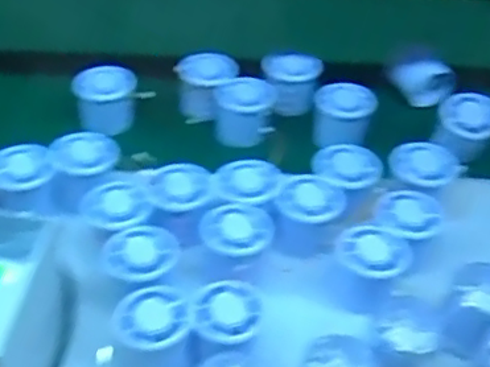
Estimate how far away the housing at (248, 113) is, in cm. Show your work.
Endpoints: (245, 76), (244, 149)
Physical size ~ 7.8 cm
Size in pixels = sqrt((245 - 244)**2 + (149 - 76)**2) = 73 px
Focal length ~ 740 px
Depth = focal length * physical size / size in pixels = 740 * 7.8 / 73 = 79.1 cm
